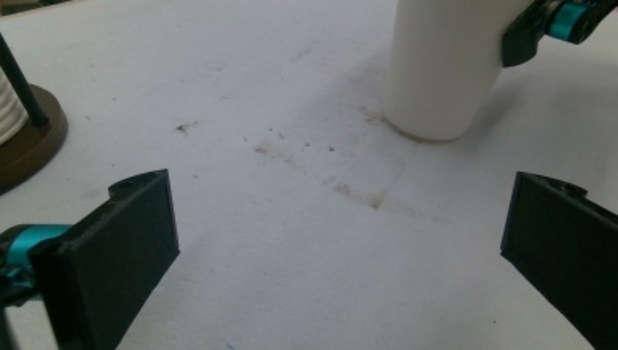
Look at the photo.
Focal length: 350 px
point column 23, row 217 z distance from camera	14.8cm.
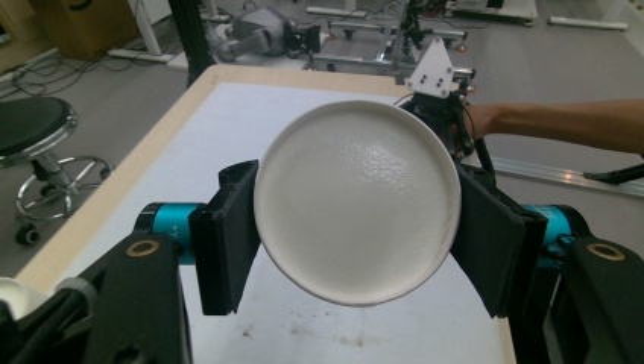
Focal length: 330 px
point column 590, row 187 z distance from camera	135.6cm.
